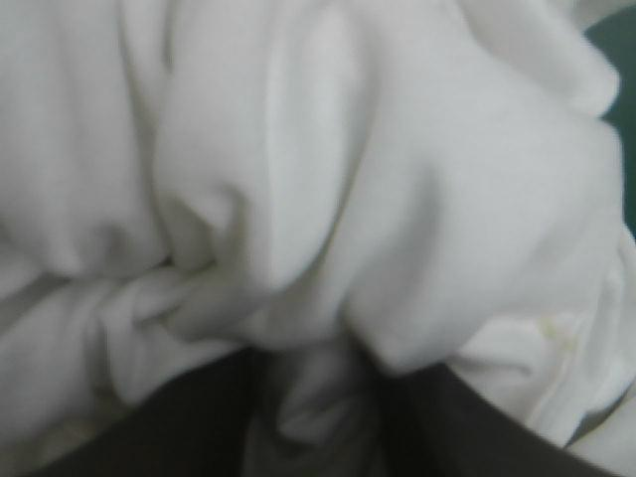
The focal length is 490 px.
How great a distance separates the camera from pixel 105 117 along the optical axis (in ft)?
0.27

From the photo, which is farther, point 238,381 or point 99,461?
point 238,381

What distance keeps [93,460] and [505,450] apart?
0.05m

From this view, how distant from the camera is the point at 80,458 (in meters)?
0.06

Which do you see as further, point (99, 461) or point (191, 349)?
point (191, 349)

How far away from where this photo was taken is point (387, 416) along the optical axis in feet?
0.32

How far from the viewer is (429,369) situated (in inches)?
3.39

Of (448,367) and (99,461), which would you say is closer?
(99,461)

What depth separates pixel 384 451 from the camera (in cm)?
10.1

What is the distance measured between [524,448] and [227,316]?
0.158 feet

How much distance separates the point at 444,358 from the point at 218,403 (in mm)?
38

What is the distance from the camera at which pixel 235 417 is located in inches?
3.45

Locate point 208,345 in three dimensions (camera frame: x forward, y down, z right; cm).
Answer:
(8.9, 2.4, -1.9)

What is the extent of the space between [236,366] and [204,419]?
0.059 ft

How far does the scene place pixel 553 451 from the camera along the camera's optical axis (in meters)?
0.06

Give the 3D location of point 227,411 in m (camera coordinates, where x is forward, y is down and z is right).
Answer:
(0.081, 0.032, -0.014)

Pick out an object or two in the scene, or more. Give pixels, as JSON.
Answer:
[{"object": "T-shirt", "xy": [348, 199]}]

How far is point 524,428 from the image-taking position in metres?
0.07
